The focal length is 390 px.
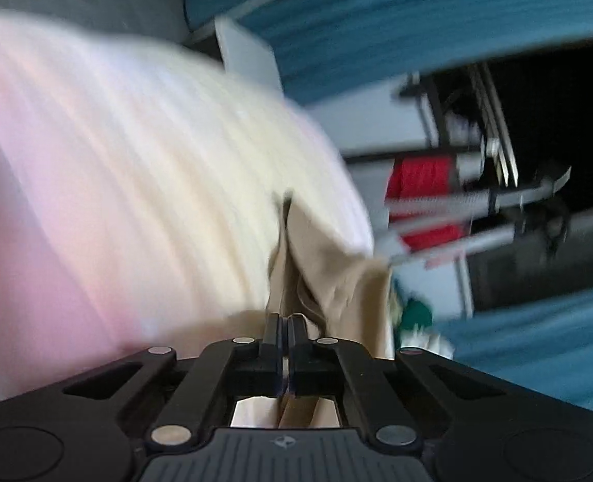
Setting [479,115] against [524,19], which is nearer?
[524,19]

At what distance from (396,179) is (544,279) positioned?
1.067 metres

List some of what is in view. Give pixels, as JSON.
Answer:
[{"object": "dark window", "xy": [591, 120]}]

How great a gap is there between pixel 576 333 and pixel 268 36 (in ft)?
6.549

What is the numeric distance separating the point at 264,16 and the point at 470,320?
1.689 meters

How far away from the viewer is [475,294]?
159.7 cm

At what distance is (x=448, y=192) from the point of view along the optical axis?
117.1 cm

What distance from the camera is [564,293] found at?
161.2 centimetres

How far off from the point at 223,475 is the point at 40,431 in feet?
0.116

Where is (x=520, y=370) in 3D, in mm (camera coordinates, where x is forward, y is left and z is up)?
(1490, -1043, -606)

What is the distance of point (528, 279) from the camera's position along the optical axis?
1.659 metres

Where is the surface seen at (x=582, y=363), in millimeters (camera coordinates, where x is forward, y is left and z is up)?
(1386, -1371, -595)

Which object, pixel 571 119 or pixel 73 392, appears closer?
pixel 73 392

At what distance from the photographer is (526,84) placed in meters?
1.648

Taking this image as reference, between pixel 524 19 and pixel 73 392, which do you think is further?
pixel 524 19

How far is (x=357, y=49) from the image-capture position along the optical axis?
154.0 centimetres

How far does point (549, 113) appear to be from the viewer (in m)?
1.626

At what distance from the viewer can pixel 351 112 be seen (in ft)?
5.276
